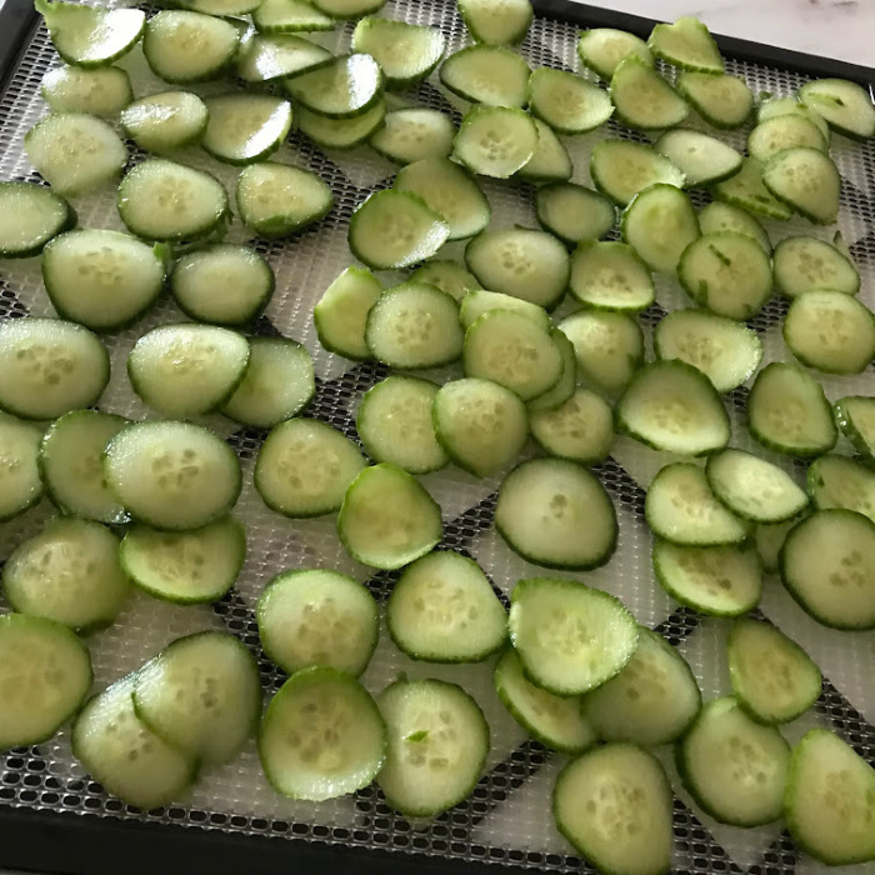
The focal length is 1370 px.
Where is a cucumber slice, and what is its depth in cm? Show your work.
Position in the image: (321, 736)
Opposite edges: (303, 798), (341, 671)
Size in the image = √((341 − 303)² + (798 − 671)²) = 133 px
Real size ≈ 4.2 cm
Distance = focal length × real size ÷ size in the image = 1370 × 4.2 ÷ 133 = 43.3 cm
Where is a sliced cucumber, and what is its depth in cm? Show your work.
Position in the image: (173, 474)
Opposite edges: (105, 456), (239, 491)
Size in the image = √((239 − 105)² + (491 − 456)²) = 138 px
Real size ≈ 4.7 cm
Distance = focal length × real size ÷ size in the image = 1370 × 4.7 ÷ 138 = 46.7 cm
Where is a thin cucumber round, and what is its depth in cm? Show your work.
Position in the image: (185, 560)
Opposite edges: (121, 565), (245, 556)
Size in the image = √((245 − 121)² + (565 − 556)²) = 124 px
Real size ≈ 4.1 cm
Distance = focal length × real size ÷ size in the image = 1370 × 4.1 ÷ 124 = 45.3 cm
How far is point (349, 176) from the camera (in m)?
0.571
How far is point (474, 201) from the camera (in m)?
0.562
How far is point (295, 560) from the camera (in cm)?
47.5
